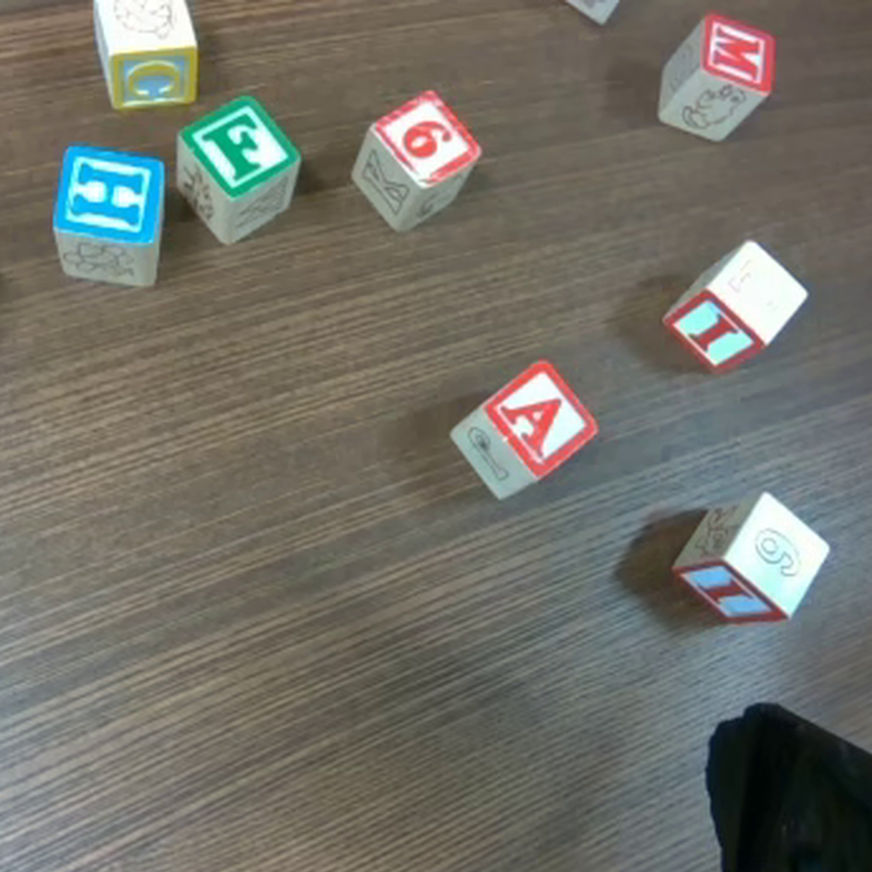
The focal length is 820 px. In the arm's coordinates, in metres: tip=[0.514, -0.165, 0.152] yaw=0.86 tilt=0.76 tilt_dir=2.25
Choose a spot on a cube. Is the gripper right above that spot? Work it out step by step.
Cube: at (524, 423)
Where the gripper would land: (241, 719)
Error right in the image ≈ 0.080 m
Error up in the image ≈ 0.089 m
Image right, in the arm's axes = (cos(yaw), sin(yaw)) = (cos(0.86), sin(0.86)) = (0.652, 0.758)
Image up, in the arm's axes = (-sin(yaw), cos(yaw)) = (-0.758, 0.652)
Move = error right * image right + error up * image up = 0.080 * (0.652, 0.758) + 0.089 * (-0.758, 0.652) = (-0.015, 0.119) m
Target = tip + move = (0.514, -0.165) + (-0.015, 0.119) = (0.499, -0.046) m
Length of the move = sqrt((-0.015)^2 + 0.119^2) = 0.120 m
Lined up (within 0.02 m)? 0.120 >= 0.02, so no
